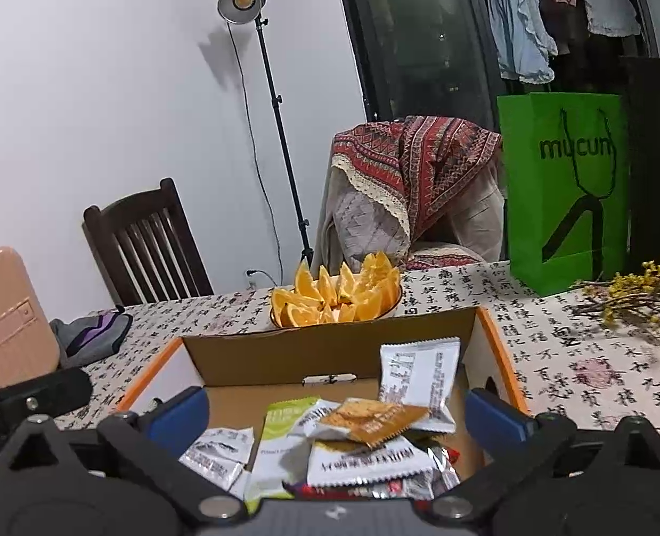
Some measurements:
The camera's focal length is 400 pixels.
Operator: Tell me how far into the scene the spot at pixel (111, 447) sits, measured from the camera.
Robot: The camera is 2.8 inches from the spot at pixel (111, 447).
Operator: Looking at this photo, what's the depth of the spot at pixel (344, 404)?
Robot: The camera is 9.7 inches from the spot at pixel (344, 404).
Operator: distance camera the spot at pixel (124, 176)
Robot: I'd estimate 40.3 inches.
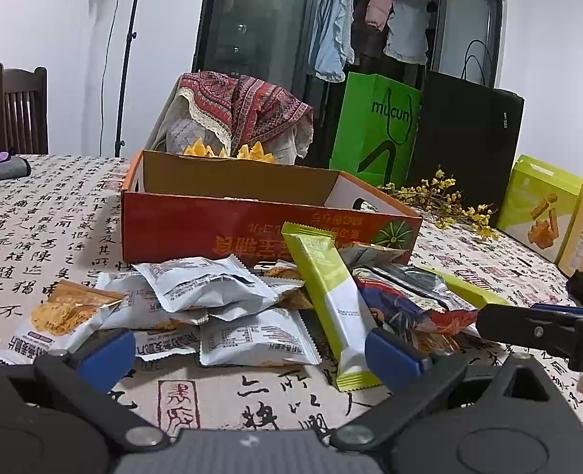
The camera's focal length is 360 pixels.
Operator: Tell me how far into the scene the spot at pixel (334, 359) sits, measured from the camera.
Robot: The camera is 9.9 inches from the spot at pixel (334, 359).
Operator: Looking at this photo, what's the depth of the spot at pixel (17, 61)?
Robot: The camera is 30.8 inches from the spot at pixel (17, 61).
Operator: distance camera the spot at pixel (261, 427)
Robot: I'd estimate 7.1 inches.
